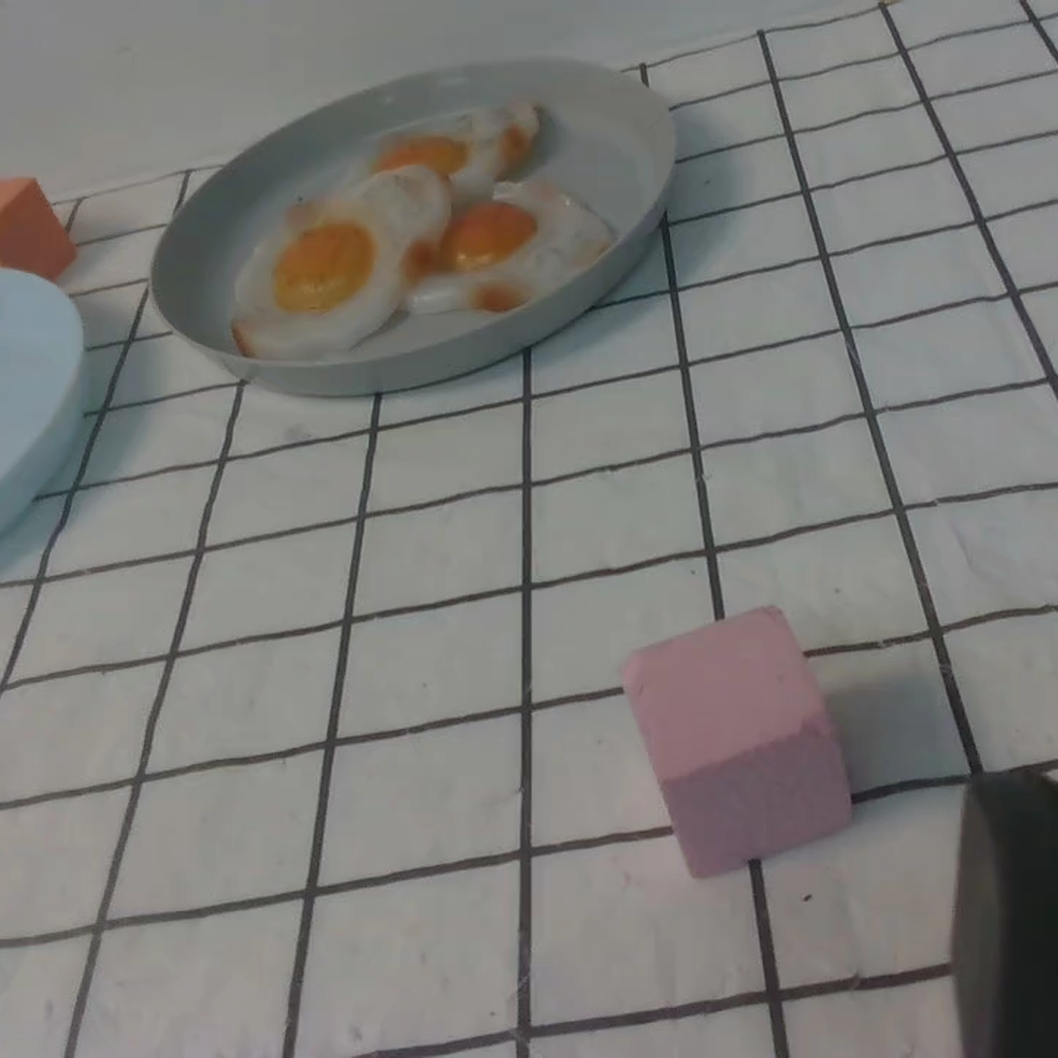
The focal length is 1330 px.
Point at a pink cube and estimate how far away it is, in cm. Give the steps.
Location: (736, 744)
Edges: (700, 628), (781, 850)
Apparent size = √((781 − 700)² + (850 − 628)²) = 236 px
True size ≈ 4.8 cm
Depth = focal length × true size / apparent size = 1330 × 4.8 / 236 = 27.1 cm
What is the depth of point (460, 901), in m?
0.281
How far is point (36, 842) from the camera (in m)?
0.319
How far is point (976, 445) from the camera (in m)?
0.343
